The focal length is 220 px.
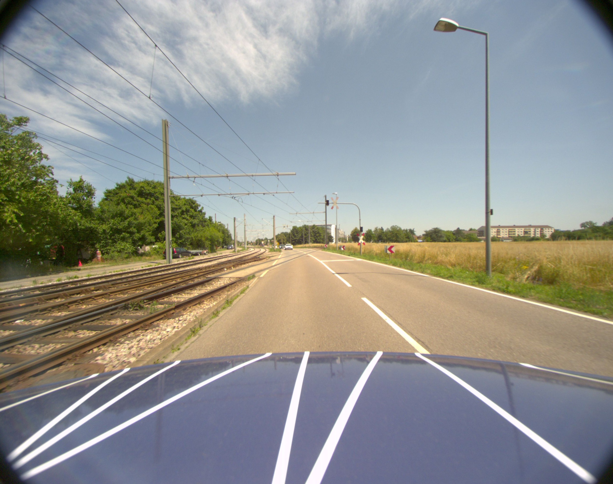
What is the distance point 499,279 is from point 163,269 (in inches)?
750

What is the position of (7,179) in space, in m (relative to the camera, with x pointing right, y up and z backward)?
(-15.67, 3.36, -11.25)

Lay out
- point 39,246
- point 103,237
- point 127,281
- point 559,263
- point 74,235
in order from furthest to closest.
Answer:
1. point 103,237
2. point 74,235
3. point 39,246
4. point 127,281
5. point 559,263

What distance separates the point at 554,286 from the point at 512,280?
0.89m

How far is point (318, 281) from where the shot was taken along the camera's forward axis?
8.92 meters

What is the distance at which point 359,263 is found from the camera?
15.4 meters

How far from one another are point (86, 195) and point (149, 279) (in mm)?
19128

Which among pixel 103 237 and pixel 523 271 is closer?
pixel 523 271

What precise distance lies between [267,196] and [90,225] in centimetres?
1788

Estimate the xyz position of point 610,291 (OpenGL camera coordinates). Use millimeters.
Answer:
(7334, -1138, -5223)

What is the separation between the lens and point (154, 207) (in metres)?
33.8

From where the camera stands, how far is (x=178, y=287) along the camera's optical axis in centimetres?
894

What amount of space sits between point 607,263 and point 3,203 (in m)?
26.2

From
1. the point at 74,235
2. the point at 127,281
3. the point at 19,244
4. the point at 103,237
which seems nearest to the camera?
the point at 127,281

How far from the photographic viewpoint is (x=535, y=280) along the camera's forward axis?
22.1 ft

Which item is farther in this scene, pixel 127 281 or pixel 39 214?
pixel 39 214

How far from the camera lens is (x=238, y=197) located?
727 inches

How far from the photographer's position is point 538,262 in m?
6.74

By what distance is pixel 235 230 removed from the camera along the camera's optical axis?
44583mm

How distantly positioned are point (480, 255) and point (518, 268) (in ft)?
8.61

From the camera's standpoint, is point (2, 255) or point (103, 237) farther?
point (103, 237)

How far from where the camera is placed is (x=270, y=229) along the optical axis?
67.8 m

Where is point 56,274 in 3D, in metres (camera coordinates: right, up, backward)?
(-17.54, -2.11, -15.04)
